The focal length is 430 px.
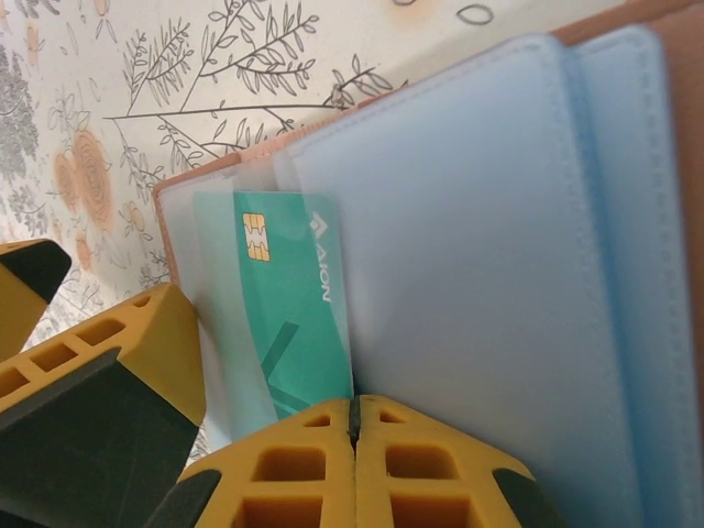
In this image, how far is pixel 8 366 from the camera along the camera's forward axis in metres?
0.100

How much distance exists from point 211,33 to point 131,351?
0.083 metres

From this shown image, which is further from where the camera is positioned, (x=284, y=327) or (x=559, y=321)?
(x=284, y=327)

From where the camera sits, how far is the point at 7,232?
0.374 metres

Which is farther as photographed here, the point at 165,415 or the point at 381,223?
the point at 165,415

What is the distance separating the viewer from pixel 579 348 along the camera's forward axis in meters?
0.062

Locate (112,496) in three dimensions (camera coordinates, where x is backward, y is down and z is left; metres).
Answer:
(-0.102, 0.056, 0.057)

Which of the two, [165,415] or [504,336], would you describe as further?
[165,415]

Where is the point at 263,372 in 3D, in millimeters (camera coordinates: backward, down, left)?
(-121, 30, 25)

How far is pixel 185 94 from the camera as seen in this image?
0.127 m

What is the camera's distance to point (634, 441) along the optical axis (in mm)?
62

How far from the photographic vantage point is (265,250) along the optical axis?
0.105 metres

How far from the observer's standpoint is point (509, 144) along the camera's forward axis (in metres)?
0.061

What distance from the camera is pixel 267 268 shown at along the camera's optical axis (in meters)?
0.106

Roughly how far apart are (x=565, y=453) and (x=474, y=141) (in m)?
0.051

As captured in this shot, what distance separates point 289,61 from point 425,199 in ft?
0.159

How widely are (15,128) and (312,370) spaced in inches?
11.15
